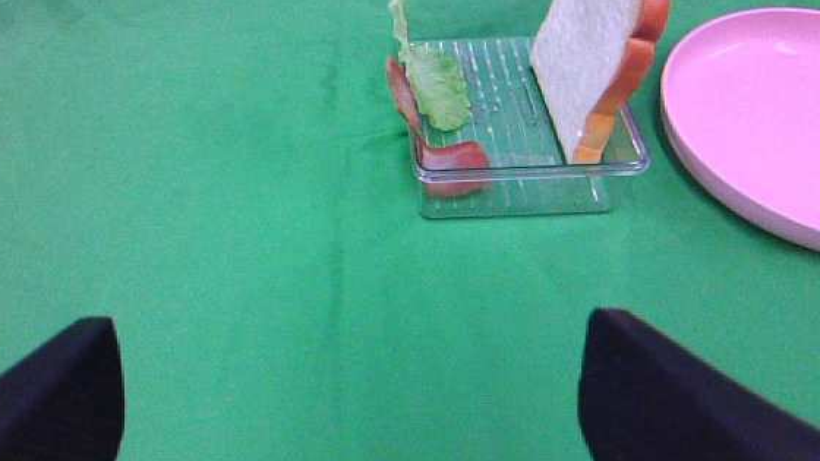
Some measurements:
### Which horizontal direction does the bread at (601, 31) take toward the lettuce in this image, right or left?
left

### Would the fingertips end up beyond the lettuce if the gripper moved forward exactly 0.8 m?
yes

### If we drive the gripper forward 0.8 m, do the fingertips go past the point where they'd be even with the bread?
yes

